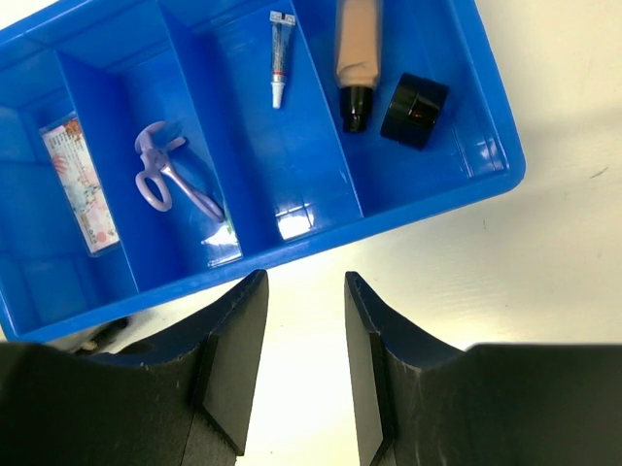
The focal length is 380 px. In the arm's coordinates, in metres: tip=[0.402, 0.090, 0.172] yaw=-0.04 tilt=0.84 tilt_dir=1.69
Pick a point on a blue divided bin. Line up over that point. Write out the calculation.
Blue divided bin: pixel (305, 188)
Spot straight below the gripper: (348, 246)
Gap right in the picture ≈ -0.033 m
Gap up in the picture ≈ 0.045 m
Picture right, in the arm's axes = (cos(yaw), sin(yaw)) = (cos(-0.04), sin(-0.04)) = (0.999, -0.040)
Picture up, in the arm's axes = (-sin(yaw), cos(yaw)) = (0.040, 0.999)
Move = gap right · picture right + gap up · picture up = -0.033 · (0.999, -0.040) + 0.045 · (0.040, 0.999) = (-0.031, 0.046) m
New position = tip + move = (0.402, 0.090) + (-0.031, 0.046) = (0.371, 0.136) m
Length of the move = √((-0.031)² + 0.046²) = 0.055 m
Lined up before the move (within 0.02 m)? 0.055 ≥ 0.02, so no
